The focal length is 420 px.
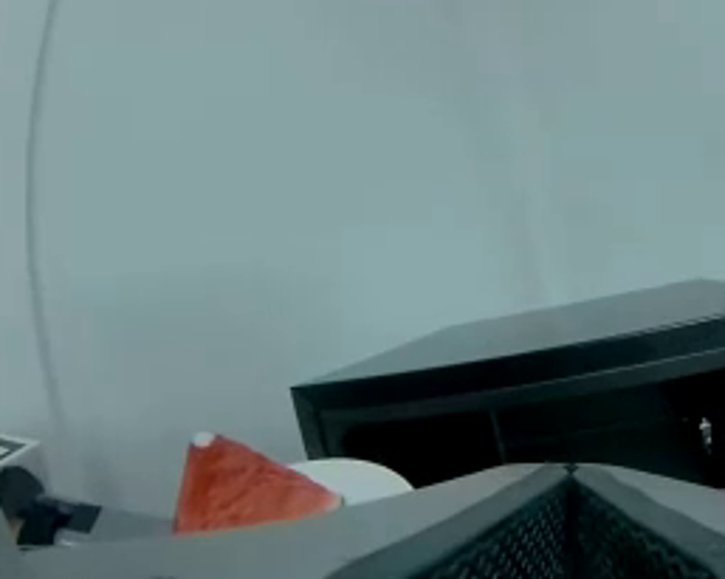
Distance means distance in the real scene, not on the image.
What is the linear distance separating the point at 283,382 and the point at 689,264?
0.798 metres

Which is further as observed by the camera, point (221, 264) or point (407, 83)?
point (407, 83)

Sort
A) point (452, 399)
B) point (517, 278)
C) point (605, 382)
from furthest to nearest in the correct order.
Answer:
point (517, 278), point (452, 399), point (605, 382)

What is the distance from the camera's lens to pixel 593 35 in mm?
776

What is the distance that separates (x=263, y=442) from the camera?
72.4 centimetres

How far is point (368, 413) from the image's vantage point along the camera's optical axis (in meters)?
0.315

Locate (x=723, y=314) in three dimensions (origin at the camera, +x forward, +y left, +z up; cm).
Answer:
(18.2, -19.9, -1.9)

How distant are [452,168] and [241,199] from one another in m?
0.522

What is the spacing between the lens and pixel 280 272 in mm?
787

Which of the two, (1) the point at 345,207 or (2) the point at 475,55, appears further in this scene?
(2) the point at 475,55

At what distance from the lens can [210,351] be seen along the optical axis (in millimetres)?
711

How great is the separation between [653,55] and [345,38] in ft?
2.239

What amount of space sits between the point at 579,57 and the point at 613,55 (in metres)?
0.086

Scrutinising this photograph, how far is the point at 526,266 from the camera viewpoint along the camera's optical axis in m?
0.967

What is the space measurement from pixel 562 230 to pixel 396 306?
41.0cm

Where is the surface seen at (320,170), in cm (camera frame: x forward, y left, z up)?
(84.9, 8.7, 22.2)

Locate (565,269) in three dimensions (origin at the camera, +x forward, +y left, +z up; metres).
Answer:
(0.892, -0.449, 0.043)

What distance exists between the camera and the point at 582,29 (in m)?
0.797

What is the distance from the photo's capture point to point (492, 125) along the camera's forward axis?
1.009 metres

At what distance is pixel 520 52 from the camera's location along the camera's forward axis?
0.932 meters

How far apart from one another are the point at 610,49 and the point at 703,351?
0.866m

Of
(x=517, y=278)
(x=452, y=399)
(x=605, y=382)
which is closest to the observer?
(x=605, y=382)

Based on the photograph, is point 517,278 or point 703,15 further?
point 517,278
